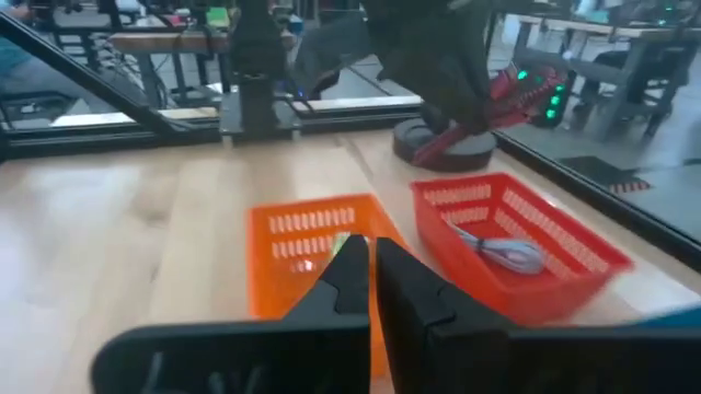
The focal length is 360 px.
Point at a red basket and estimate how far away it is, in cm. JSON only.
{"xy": [490, 206], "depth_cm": 38.2}
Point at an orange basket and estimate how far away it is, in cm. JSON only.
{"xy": [292, 229], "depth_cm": 31.5}
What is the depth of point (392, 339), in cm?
8.4
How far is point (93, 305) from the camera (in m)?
0.28
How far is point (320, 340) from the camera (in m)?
0.04
